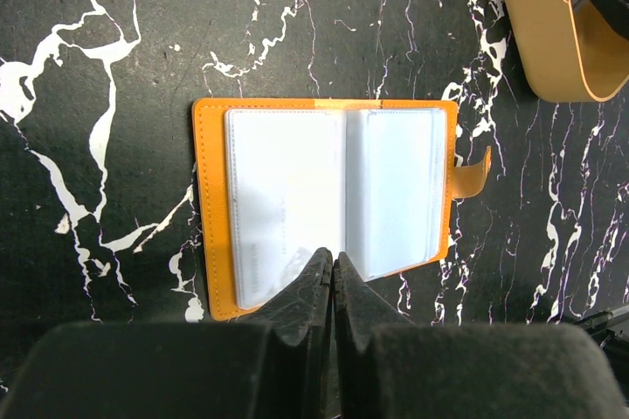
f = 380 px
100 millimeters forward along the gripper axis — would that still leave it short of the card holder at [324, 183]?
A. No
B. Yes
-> A.
